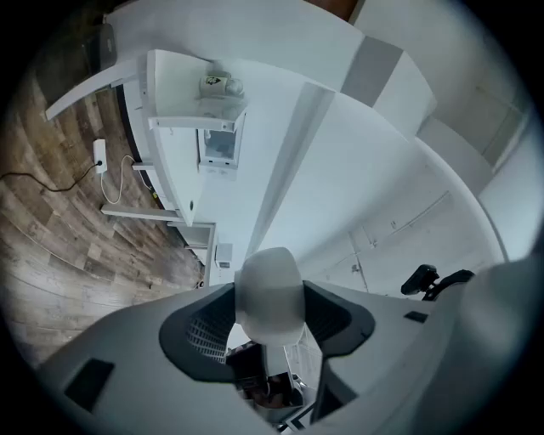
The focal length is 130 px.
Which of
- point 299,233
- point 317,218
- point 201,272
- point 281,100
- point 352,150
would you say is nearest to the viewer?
point 281,100

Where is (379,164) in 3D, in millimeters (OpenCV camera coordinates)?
(1014, -490, 936)

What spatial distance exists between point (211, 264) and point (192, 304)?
5.378 ft

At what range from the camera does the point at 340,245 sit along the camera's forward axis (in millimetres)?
2241

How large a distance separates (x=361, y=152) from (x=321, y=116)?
0.465m

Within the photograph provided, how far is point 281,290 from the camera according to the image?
8.9cm

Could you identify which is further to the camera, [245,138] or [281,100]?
[245,138]

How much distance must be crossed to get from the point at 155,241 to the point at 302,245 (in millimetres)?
2336

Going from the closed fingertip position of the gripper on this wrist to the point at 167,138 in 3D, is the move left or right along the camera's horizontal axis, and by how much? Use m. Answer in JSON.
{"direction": "left", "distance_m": 0.326}

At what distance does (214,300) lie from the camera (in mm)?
68

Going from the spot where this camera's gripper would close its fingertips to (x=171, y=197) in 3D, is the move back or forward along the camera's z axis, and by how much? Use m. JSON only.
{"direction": "forward", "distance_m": 0.417}

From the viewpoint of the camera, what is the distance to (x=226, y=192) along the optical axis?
50.30 inches

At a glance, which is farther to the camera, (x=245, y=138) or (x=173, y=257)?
(x=173, y=257)

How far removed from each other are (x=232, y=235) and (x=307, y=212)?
4.188 ft

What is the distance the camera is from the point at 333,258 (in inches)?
93.01

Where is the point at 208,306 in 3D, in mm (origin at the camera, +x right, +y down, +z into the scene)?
(-36, 53, 61)

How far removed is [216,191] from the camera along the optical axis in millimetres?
1251

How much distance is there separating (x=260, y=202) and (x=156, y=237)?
140.1cm

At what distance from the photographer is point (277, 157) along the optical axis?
1020mm

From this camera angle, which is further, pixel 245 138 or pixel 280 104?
pixel 245 138

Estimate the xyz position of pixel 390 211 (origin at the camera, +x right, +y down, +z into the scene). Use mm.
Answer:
(1662, -65, 1399)

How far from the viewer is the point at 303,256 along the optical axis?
2.980m

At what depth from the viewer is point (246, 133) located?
2.707 ft

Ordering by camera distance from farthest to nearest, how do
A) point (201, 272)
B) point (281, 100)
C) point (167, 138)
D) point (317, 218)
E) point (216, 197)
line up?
point (201, 272)
point (317, 218)
point (216, 197)
point (281, 100)
point (167, 138)

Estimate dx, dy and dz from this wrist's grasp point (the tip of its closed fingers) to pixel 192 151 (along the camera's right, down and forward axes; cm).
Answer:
(-41.2, -38.9, 44.7)

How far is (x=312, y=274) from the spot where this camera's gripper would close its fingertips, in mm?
3391

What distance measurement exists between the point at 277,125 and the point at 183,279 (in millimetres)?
2821
